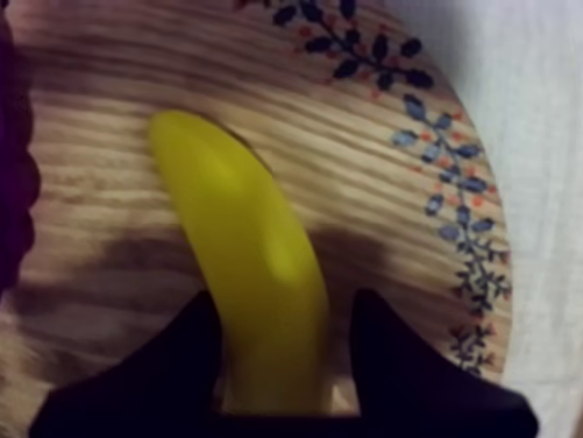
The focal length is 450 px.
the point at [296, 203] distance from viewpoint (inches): 5.4
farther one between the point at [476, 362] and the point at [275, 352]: point at [476, 362]
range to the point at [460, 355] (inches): 5.7
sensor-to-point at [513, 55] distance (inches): 5.5
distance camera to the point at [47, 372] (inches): 5.7
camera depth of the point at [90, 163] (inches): 5.2
